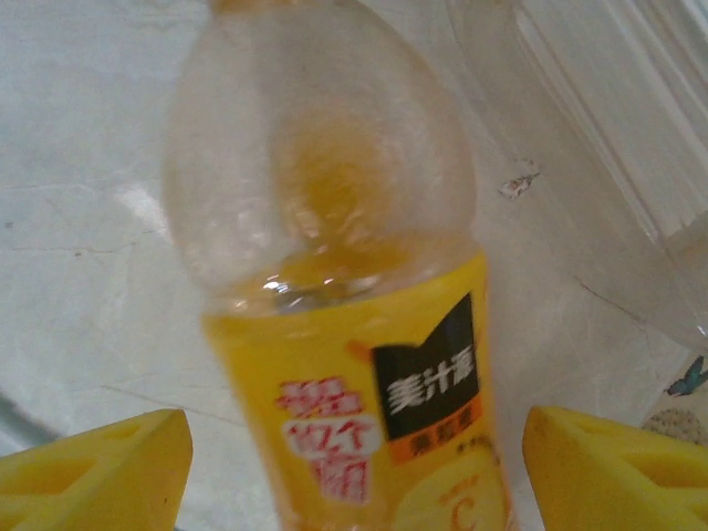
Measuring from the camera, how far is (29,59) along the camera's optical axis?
122 millimetres

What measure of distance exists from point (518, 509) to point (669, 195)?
0.358ft

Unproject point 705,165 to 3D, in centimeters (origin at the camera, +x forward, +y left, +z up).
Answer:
(11.7, -9.7, 2.8)

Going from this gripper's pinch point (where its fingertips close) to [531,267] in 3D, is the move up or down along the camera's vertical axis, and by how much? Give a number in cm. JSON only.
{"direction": "up", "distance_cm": 3.5}

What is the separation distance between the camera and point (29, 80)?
4.84 inches

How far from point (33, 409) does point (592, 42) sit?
206mm

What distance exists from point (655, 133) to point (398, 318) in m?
0.095

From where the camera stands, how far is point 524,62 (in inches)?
4.50

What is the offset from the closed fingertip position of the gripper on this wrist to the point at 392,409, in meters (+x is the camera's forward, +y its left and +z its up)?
(-0.014, -0.006, 0.009)

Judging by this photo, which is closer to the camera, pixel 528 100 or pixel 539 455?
pixel 539 455

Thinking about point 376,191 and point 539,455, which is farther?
point 376,191

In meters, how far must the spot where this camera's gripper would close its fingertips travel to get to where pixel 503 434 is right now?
0.069

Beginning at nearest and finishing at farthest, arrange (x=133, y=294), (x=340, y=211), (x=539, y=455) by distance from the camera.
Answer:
(x=539, y=455) < (x=340, y=211) < (x=133, y=294)

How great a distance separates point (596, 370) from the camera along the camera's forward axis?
0.132 m

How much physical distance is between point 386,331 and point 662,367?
0.345 feet

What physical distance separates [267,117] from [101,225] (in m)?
0.061

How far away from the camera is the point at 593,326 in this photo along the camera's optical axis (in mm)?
129

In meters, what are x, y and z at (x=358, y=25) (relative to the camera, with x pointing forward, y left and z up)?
(0.115, -0.003, 0.064)

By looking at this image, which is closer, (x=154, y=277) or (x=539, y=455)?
(x=539, y=455)

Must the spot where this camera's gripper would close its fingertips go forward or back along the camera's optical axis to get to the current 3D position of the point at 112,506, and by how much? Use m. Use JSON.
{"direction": "back", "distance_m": 0.028}

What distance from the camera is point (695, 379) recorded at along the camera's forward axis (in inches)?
5.15

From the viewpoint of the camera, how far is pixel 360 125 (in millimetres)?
116

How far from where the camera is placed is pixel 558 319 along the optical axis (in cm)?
12.9

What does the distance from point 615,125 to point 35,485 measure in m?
0.150

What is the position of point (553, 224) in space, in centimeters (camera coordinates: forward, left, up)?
(12.3, -5.8, 1.2)

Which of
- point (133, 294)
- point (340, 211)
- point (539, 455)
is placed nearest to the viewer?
point (539, 455)

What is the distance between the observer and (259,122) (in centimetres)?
12.1
